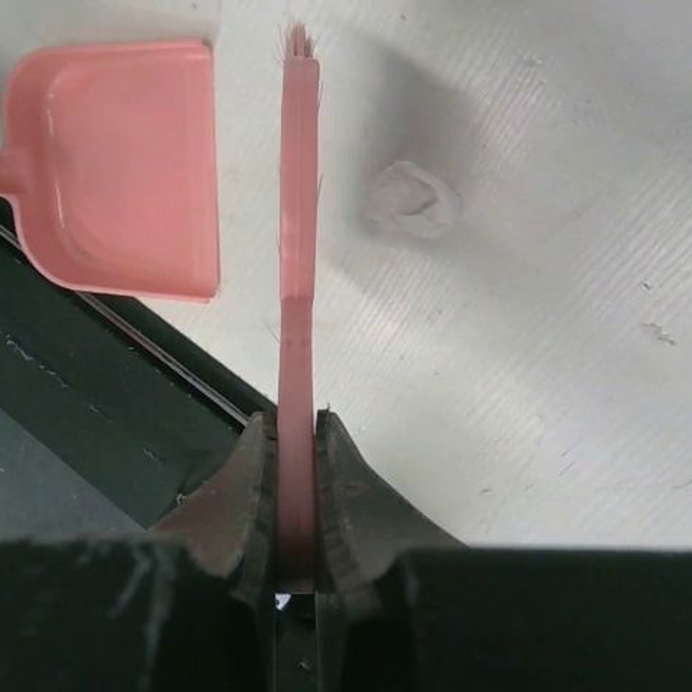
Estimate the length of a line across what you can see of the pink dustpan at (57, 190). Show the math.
Real size ≈ 14.3 cm
Opposite edges: (51, 47), (61, 285)
Size in the image = √((61 − 51)² + (285 − 47)²) = 238 px
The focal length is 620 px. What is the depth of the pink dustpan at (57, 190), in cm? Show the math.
Depth = focal length × real size ÷ size in the image = 620 × 14.3 ÷ 238 = 37.3 cm
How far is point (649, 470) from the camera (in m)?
0.319
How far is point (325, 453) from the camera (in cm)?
11.5
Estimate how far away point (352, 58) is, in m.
0.308
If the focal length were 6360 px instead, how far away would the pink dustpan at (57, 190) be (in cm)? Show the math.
Depth = focal length × real size ÷ size in the image = 6360 × 14.3 ÷ 238 = 382.1 cm
